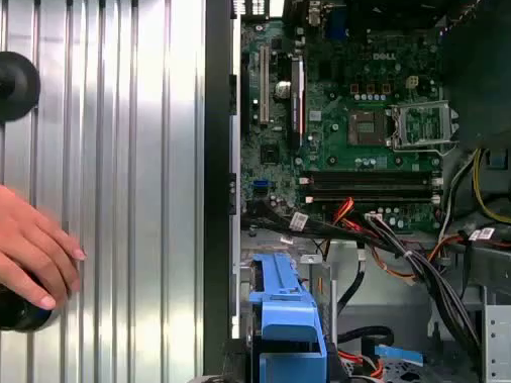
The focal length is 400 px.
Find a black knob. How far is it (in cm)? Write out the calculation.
Location: (16, 311)
Opposite edges: (8, 330), (24, 299)
Size in the image = √((24 − 8)² + (330 − 299)²) = 35 px
Actual size ≈ 3.4 cm
Depth = focal length × actual size / size in the image = 400 × 3.4 / 35 = 38.9 cm
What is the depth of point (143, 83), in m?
0.478
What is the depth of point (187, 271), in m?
0.468
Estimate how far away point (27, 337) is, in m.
0.469
